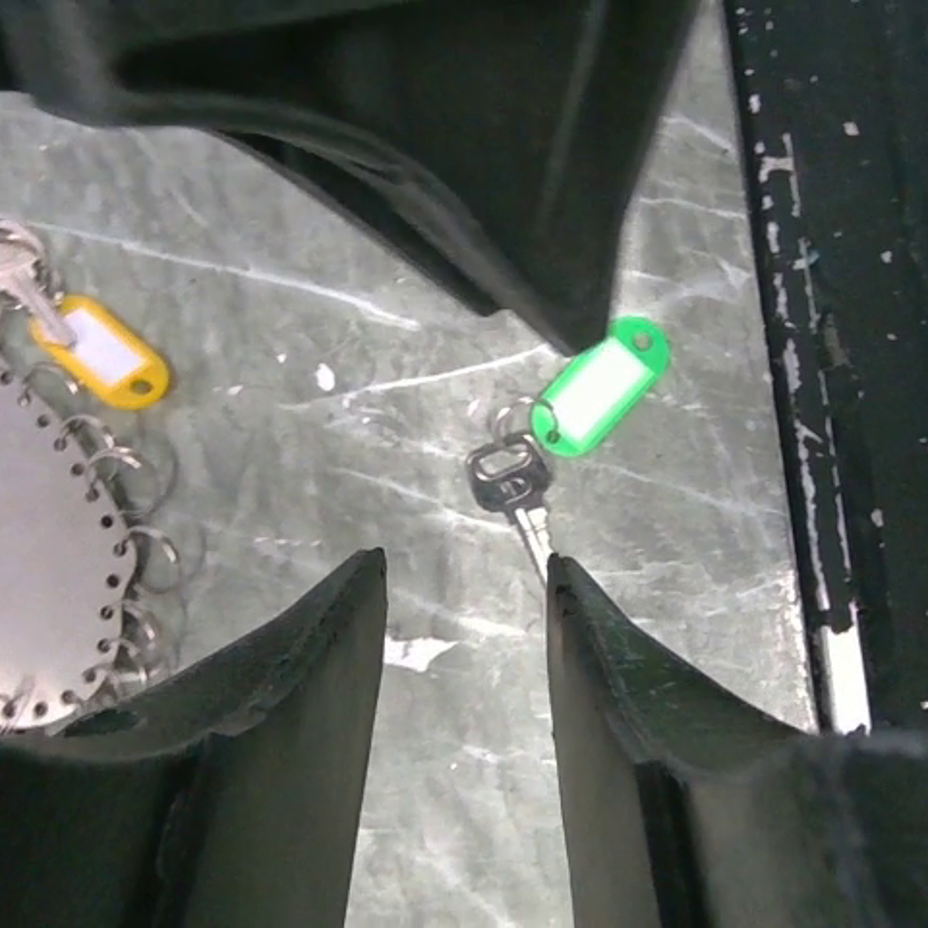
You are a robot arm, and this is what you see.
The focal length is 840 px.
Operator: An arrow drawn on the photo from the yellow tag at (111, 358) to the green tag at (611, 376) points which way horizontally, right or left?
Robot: right
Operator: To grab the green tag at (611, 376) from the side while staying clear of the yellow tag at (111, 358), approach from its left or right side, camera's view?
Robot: right
